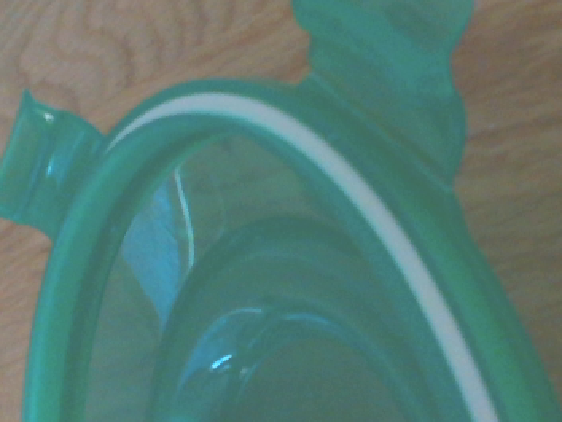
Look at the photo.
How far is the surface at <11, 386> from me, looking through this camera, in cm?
Close to 28.1 centimetres.
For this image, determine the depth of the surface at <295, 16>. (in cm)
The depth is 19.7 centimetres.
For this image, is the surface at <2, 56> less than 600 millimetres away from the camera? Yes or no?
yes
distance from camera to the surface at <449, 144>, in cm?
16.8 centimetres or so.
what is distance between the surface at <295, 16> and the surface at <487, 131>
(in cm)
Close to 5.4 centimetres.
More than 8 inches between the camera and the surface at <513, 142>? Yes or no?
no
